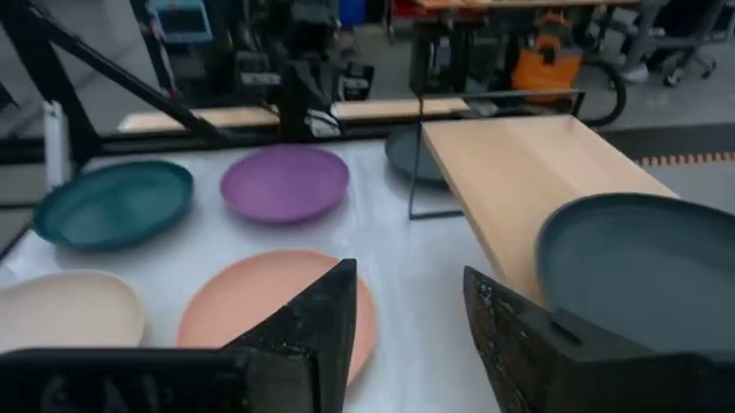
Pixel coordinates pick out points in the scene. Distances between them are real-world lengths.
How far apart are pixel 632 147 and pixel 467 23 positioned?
150.0cm

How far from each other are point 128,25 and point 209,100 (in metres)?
1.921

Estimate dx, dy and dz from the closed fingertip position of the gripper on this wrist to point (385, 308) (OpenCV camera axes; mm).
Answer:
(8, 91, 298)

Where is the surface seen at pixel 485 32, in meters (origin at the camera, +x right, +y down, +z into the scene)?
(0.894, -1.348, 2.832)

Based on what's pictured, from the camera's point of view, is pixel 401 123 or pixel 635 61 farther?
pixel 635 61

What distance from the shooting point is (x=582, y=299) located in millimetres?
230

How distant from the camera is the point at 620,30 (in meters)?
3.254

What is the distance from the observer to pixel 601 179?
34.2cm

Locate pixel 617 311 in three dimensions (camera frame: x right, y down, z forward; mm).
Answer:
(152, 63, 225)

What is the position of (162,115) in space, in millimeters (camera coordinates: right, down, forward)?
(-418, -188, 746)

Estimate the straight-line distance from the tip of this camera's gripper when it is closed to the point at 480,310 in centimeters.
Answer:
2.6

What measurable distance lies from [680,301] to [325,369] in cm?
26.1

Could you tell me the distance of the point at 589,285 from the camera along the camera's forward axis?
240 mm

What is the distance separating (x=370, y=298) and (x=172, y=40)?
2.502 m

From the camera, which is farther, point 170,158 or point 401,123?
point 401,123

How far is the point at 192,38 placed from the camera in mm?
2272

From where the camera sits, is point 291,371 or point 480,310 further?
point 480,310

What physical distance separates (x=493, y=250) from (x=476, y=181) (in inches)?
3.41

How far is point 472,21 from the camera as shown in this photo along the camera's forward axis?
2885mm

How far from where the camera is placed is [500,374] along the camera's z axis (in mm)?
81

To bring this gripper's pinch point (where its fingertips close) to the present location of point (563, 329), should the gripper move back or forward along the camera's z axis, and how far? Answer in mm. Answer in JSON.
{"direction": "back", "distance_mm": 45}

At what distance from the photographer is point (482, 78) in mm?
3008

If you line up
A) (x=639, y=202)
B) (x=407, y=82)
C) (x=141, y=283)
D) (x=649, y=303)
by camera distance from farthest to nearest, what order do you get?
(x=407, y=82), (x=141, y=283), (x=639, y=202), (x=649, y=303)

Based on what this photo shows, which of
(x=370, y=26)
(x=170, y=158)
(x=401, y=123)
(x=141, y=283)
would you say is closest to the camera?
(x=141, y=283)

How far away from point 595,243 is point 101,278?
0.466 m

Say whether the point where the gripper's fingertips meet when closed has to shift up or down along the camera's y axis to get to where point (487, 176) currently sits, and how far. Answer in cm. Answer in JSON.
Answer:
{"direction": "up", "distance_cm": 4.8}

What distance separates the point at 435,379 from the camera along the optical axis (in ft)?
1.135
